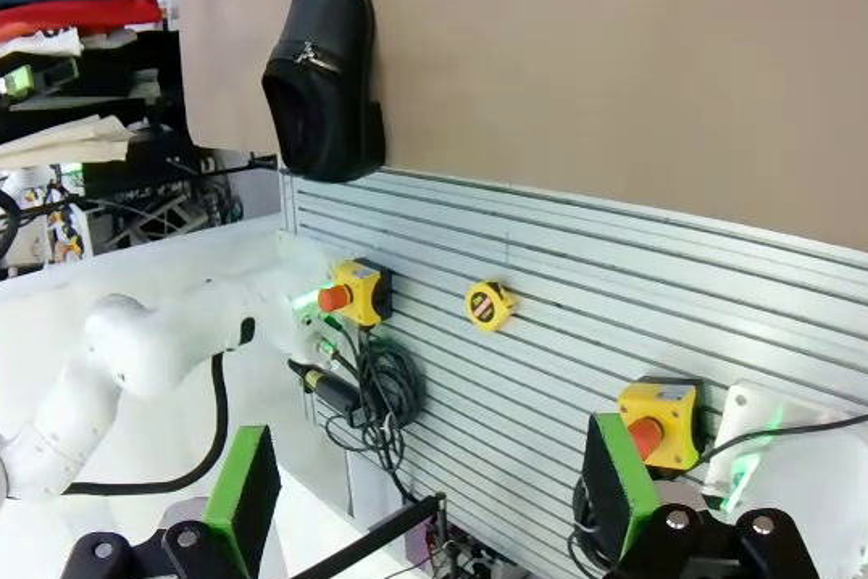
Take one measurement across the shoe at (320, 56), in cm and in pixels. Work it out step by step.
Physical size ≈ 10.8 cm
Edges: (266, 61), (374, 52)
Size in the image = √((374 − 266)² + (61 − 52)²) = 108 px
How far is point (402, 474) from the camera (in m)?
0.986
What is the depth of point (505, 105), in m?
0.470
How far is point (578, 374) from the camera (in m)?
0.656
